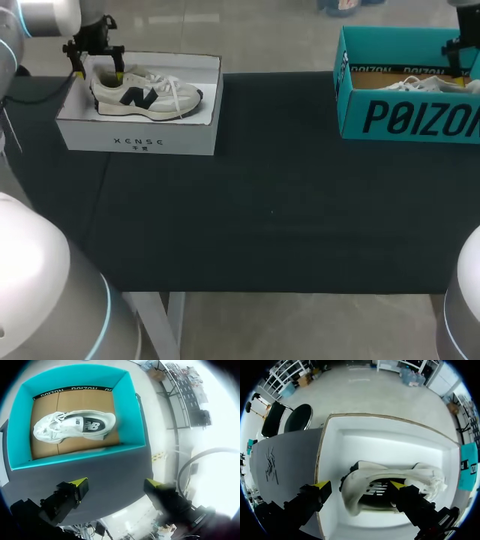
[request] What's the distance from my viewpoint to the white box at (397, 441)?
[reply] About 194 mm
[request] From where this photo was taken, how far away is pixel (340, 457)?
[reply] About 194 mm
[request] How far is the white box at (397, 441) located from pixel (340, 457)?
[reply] About 156 mm
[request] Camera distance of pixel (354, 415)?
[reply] About 109 mm
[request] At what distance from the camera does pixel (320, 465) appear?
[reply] About 107 mm
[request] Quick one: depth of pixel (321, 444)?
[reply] About 108 mm
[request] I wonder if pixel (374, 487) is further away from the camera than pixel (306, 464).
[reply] No
